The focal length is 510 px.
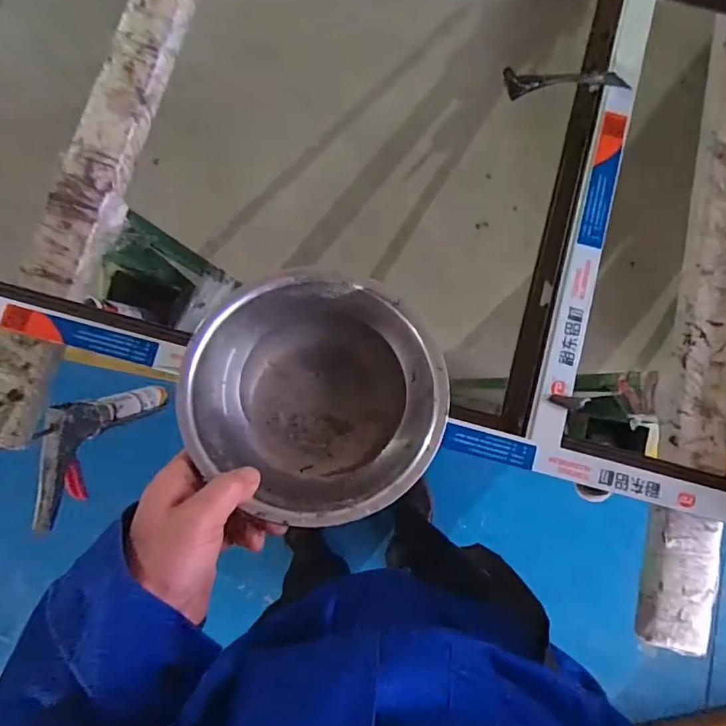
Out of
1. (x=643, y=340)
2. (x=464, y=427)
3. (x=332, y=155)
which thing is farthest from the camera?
(x=332, y=155)

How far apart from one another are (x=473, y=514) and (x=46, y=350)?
1.036 metres

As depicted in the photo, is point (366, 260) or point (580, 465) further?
point (366, 260)

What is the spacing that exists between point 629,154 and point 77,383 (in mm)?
1402

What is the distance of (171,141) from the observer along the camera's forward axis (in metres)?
1.676

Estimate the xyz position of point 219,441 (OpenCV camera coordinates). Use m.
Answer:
(-0.109, 0.060, 0.397)

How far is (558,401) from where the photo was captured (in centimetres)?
49.6

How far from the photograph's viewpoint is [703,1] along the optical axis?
64.2 centimetres

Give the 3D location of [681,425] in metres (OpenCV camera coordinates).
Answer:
(0.358, 0.070, 0.561)

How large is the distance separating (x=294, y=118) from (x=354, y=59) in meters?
0.331

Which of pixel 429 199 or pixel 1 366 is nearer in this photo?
pixel 1 366

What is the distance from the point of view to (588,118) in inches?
23.47

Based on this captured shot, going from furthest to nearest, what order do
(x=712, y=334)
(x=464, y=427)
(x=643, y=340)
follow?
(x=643, y=340), (x=712, y=334), (x=464, y=427)

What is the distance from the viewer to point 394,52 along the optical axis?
204.2cm

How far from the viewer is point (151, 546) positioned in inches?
12.71

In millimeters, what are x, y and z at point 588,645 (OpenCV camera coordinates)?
(584, 731, 1299)

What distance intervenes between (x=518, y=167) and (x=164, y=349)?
1225mm

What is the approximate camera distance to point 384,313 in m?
0.433

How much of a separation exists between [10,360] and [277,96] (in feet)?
5.536

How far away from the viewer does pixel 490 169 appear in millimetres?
1434

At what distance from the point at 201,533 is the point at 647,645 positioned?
0.499 m

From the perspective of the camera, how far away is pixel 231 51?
1.795 meters
